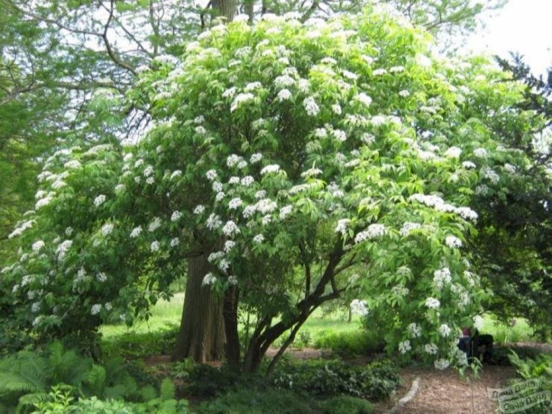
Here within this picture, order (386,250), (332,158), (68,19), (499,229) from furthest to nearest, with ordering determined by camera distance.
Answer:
(68,19)
(499,229)
(332,158)
(386,250)

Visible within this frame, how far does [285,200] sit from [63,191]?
283cm

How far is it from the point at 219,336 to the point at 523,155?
6.90 meters

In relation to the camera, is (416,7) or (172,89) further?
(416,7)

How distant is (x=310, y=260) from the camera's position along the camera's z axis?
7.38 m

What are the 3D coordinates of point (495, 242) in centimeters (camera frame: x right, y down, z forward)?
(285, 47, 792)

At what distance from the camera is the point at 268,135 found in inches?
238

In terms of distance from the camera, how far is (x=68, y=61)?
11039mm

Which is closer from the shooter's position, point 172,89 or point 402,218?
point 402,218

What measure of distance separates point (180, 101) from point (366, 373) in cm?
510

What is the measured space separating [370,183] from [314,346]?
30.4 feet

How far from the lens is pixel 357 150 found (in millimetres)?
6332

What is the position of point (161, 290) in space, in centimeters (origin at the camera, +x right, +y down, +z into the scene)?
(-130, 95, 697)

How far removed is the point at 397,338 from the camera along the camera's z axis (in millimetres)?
4758

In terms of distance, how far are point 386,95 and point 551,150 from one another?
1.87 m

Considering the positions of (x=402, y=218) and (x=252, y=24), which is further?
(x=252, y=24)

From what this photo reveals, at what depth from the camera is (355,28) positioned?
7391 mm

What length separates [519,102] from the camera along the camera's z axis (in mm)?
6973

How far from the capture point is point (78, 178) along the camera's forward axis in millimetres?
7035

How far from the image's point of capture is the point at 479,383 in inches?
387

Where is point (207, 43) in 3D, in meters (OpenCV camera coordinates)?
(-0.86, -2.04, 7.61)

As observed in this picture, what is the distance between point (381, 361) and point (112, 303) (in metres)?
6.25

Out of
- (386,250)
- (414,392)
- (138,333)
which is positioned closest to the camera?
(386,250)
